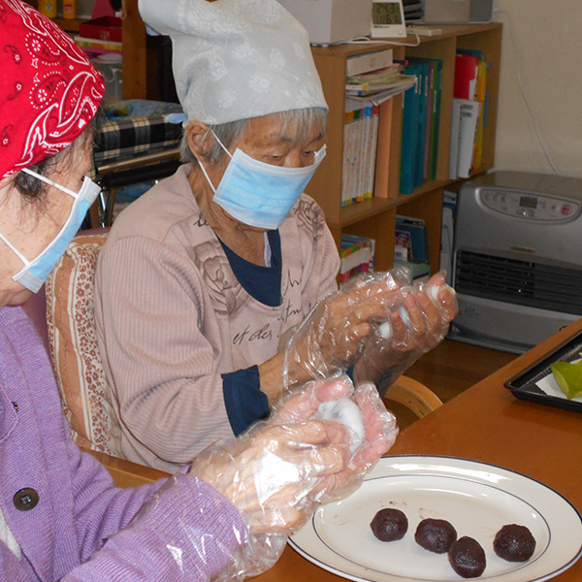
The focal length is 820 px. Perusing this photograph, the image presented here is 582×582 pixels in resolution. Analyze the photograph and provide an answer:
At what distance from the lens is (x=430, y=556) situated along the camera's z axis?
0.97 meters

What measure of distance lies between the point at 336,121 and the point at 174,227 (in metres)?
1.30

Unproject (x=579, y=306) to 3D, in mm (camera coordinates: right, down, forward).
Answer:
(1067, 56, 3018)

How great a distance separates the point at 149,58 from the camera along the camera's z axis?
2938 mm

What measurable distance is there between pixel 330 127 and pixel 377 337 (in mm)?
1265

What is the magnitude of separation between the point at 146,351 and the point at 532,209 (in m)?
2.13

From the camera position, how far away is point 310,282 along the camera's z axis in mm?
1646

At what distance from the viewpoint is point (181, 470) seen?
3.11 feet

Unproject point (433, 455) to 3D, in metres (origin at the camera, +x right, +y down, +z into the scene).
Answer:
(0.20, 0.24, 1.18)

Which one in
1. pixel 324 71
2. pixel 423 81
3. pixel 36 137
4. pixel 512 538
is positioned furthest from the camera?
pixel 423 81

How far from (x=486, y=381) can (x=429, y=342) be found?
0.42ft

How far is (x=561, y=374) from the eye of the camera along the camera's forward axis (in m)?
1.37

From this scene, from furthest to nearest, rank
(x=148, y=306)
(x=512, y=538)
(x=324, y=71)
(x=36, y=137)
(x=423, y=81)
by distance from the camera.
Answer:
1. (x=423, y=81)
2. (x=324, y=71)
3. (x=148, y=306)
4. (x=512, y=538)
5. (x=36, y=137)

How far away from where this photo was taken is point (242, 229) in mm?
1515

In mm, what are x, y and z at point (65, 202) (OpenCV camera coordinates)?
(-237, -93, 859)

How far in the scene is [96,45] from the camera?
10.5 ft

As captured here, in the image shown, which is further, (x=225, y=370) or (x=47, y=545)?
(x=225, y=370)

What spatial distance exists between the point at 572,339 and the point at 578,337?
0.08 ft

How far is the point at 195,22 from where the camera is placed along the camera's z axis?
134 centimetres

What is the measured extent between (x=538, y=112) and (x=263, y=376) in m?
2.42

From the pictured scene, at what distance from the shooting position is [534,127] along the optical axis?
11.1 ft

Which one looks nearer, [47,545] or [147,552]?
[147,552]
